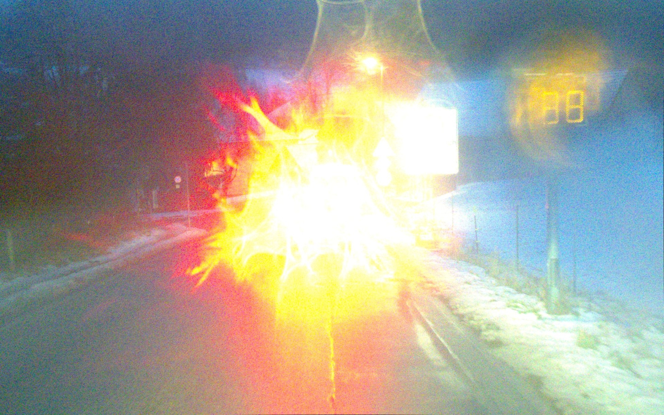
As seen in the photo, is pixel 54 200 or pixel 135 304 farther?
pixel 54 200

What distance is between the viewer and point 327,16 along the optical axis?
93.7 ft

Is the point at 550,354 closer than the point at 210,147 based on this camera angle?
Yes

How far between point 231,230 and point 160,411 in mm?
17656

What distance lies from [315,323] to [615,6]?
4840 mm

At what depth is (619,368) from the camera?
9696mm

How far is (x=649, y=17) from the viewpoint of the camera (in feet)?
40.1

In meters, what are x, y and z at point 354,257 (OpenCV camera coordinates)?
(0.54, 1.17, 25.75)

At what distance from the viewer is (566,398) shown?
8.57 m

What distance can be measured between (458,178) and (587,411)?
20692 mm

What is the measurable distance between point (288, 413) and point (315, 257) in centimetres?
1771

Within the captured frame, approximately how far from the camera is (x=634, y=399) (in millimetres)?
8251

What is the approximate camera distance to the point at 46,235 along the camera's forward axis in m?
29.3

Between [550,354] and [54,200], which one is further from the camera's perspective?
[54,200]

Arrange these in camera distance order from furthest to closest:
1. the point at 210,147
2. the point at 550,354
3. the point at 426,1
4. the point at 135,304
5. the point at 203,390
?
the point at 210,147 → the point at 426,1 → the point at 135,304 → the point at 550,354 → the point at 203,390

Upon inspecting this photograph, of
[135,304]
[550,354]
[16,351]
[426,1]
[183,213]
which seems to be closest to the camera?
[550,354]

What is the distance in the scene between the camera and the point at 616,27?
12.2 meters

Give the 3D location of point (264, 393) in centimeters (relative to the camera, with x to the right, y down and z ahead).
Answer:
(-49, 144, 901)

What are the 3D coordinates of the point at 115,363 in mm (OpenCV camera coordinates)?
(-1965, 1462, 10866)

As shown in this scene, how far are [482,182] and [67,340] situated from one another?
17.1 m

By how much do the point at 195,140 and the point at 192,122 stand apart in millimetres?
1612

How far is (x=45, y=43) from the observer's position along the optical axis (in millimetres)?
46127

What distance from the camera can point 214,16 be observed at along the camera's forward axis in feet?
261
